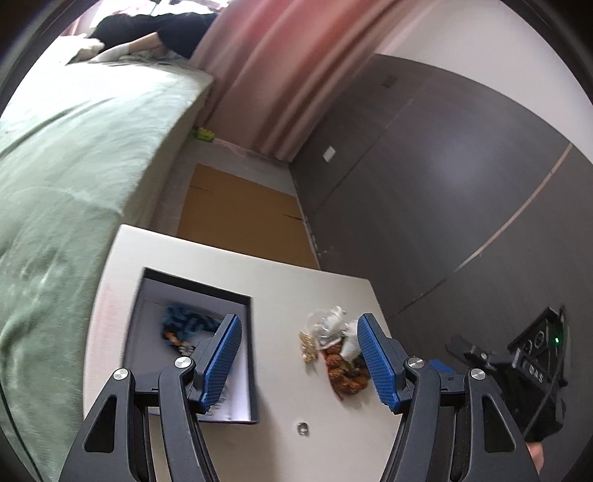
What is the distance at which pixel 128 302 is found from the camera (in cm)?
17.7

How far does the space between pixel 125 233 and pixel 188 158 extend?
43.30 inches

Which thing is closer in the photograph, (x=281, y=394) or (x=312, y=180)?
(x=281, y=394)

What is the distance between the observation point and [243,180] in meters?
1.252

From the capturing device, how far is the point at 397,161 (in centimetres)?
84.6

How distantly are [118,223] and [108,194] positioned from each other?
5.3 cm

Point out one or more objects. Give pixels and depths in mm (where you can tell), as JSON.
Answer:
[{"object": "gold chain", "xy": [307, 347]}, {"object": "dark open box", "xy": [237, 296], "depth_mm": 197}, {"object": "orange-brown bead necklace", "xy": [347, 374]}, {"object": "green cover", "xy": [74, 155]}, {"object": "white table", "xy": [289, 282], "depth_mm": 328}, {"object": "dark wardrobe", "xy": [444, 185], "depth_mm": 649}]

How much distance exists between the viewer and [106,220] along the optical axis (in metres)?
0.209

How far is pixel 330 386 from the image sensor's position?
0.822 feet

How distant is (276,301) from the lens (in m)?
0.293

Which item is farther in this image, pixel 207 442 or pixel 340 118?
pixel 340 118

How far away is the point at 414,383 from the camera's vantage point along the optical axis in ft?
0.216

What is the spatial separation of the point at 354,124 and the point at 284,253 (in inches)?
33.23

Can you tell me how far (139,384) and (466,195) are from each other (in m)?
0.836

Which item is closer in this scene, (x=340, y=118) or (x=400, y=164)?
(x=400, y=164)

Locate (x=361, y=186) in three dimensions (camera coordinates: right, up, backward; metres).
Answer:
(0.298, 0.330, -1.006)

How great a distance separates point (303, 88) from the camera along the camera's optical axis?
116.6 cm

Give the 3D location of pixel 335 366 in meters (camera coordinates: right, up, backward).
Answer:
(0.046, -0.134, -0.256)
